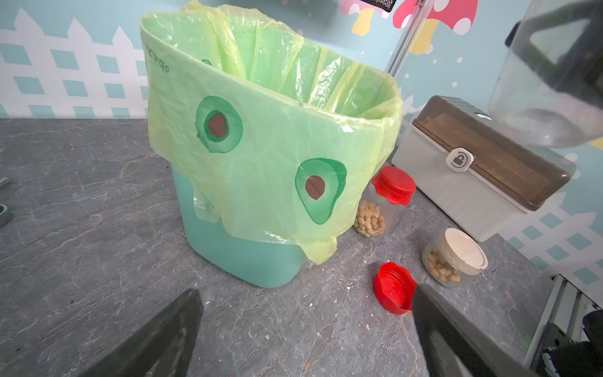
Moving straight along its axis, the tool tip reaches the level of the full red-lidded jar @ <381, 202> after 25.3 cm.
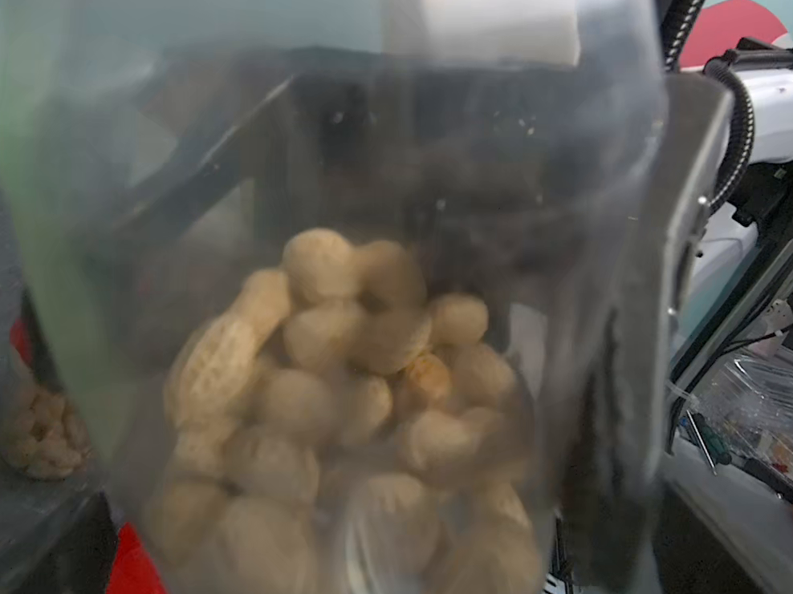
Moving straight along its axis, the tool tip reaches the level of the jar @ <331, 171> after 0.9 cm.
